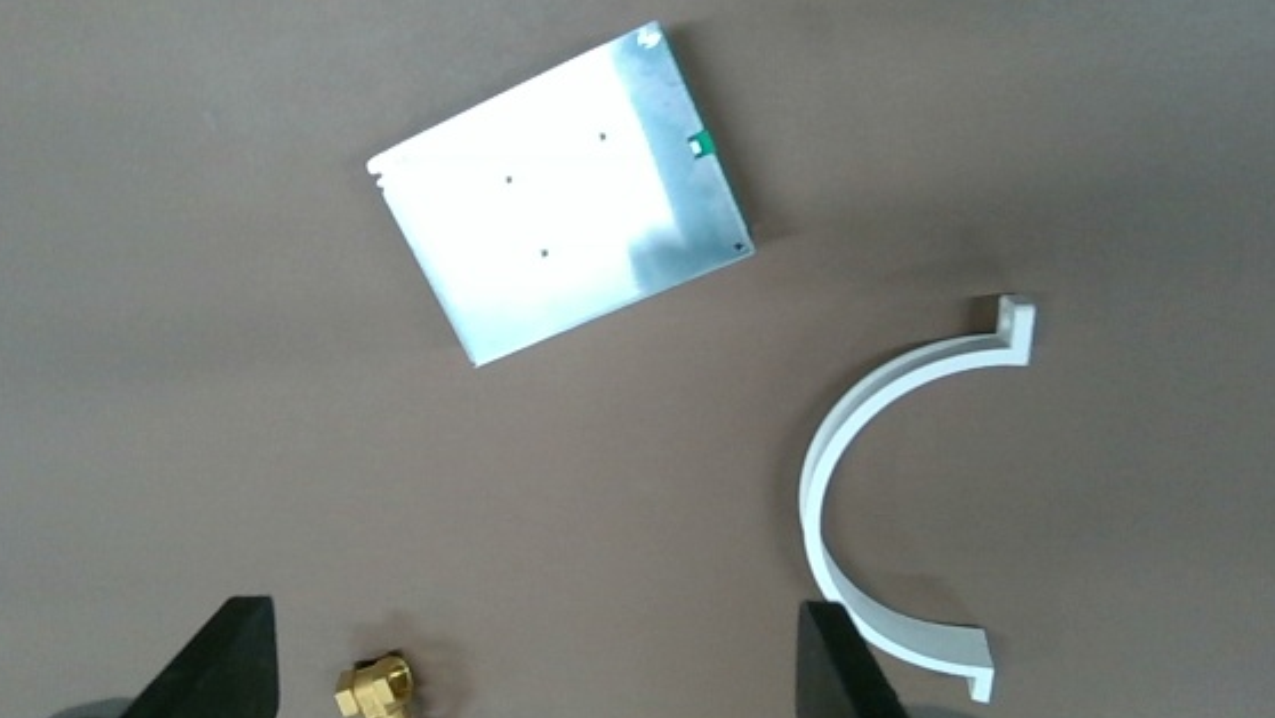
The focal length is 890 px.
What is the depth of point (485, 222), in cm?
36.2
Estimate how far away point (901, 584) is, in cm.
43.3
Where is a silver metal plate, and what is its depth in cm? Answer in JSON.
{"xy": [567, 200], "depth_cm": 35.5}
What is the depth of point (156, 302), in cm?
43.6
